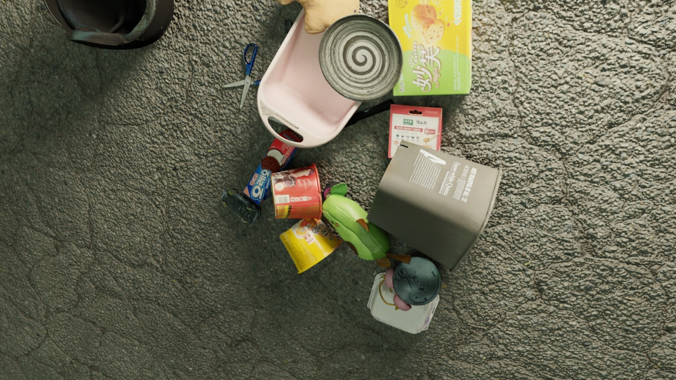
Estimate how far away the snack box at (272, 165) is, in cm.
122.2
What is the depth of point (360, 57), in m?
0.976
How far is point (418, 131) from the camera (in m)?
1.049
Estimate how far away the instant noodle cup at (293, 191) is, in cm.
116.2
